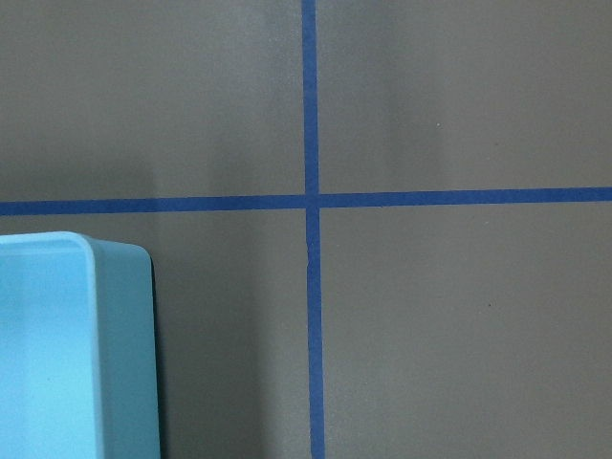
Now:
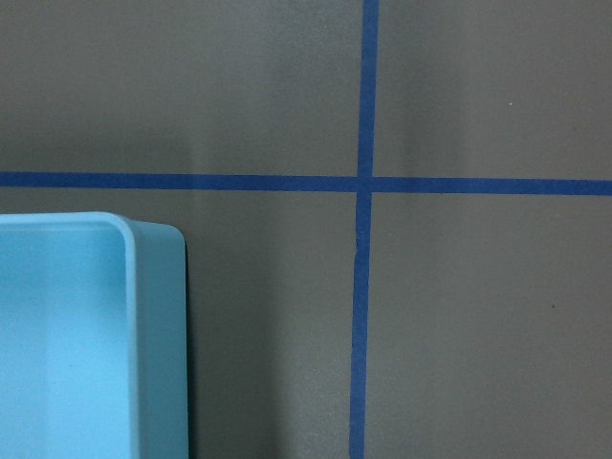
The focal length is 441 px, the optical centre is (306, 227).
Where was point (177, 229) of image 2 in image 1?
[143, 249]
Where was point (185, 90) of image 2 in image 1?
[147, 123]
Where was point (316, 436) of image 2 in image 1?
[278, 436]
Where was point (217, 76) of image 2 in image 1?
[176, 109]
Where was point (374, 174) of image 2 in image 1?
[320, 191]
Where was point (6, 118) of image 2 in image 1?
out of view
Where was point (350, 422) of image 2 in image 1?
[310, 421]
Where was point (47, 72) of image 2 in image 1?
[23, 112]
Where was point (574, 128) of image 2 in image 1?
[497, 143]
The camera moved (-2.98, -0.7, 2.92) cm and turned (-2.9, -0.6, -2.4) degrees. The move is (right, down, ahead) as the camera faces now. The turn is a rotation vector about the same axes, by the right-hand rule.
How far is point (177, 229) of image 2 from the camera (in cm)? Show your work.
Same point in image 1: (143, 249)
Lens distortion: small
With the camera's turn undone = (143, 249) rotated by (2.9, 0.6, 2.4) degrees = (148, 220)
Disparity in x = 148 − 177 = -29 px
Pixels from centre = 148 − 306 = -158 px
Depth = (focal length × move right − pixels from centre × move ahead) ÷ disparity = (441 × (-2.98) − (-158) × 2.92) ÷ (-29) = (-1314.18 − (-461.36)) ÷ (-29) = -852.82 ÷ (-29) = 29.4 cm
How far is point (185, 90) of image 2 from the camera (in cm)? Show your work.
Same point in image 1: (147, 123)
Lens distortion: small
With the camera's turn undone = (147, 123) rotated by (2.9, 0.6, 2.4) degrees = (155, 93)
Disparity in x = 155 − 185 = -30 px
Pixels from centre = 155 − 306 = -151 px
Depth = (focal length × move right − pixels from centre × move ahead) ÷ disparity = (441 × (-2.98) − (-151) × 2.92) ÷ (-30) = (-1314.18 − (-440.92)) ÷ (-30) = -873.26 ÷ (-30) = 29.1 cm
